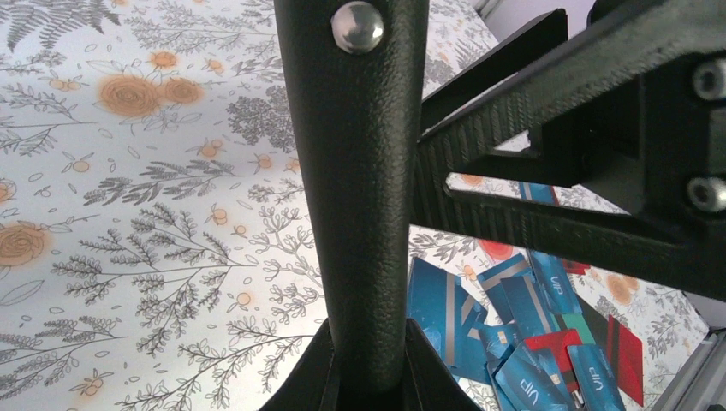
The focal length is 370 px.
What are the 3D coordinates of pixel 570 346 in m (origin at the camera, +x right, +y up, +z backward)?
(0.212, -0.146, -0.379)

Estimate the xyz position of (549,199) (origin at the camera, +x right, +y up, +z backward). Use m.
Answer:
(0.255, 0.007, -0.509)

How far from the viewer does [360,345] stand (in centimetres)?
6.9

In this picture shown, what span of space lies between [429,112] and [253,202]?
0.679ft

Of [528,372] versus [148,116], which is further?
[528,372]

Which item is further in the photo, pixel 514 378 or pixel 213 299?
pixel 514 378

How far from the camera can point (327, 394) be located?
6.6cm

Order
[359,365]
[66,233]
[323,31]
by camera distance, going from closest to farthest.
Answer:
[323,31]
[359,365]
[66,233]

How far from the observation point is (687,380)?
0.45m

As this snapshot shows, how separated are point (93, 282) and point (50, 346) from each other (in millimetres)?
40

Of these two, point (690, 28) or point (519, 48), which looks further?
point (519, 48)

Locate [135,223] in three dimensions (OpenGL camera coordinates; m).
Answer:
(-0.161, -0.013, -0.258)

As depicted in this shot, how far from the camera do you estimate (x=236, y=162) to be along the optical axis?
32.0cm

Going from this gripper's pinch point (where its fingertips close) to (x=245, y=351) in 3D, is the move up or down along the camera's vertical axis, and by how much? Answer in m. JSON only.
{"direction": "down", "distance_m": 0.065}

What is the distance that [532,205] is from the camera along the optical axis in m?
0.09

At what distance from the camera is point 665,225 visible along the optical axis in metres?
0.08

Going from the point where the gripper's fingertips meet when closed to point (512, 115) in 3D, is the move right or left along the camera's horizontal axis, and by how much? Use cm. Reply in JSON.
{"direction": "right", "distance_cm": 2.9}

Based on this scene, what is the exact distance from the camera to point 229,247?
0.915ft

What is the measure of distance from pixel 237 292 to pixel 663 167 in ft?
0.83

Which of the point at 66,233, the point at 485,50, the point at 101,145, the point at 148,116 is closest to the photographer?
the point at 66,233

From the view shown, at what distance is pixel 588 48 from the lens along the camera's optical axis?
67 millimetres

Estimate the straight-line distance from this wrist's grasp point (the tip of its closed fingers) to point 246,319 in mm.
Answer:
190

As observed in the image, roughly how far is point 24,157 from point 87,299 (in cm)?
11.0

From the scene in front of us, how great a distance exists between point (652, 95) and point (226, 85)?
1.164ft

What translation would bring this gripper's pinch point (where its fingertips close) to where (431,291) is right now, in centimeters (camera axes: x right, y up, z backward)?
(6.0, -4.5, -24.4)

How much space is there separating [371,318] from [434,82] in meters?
0.51

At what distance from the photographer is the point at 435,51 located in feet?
1.90
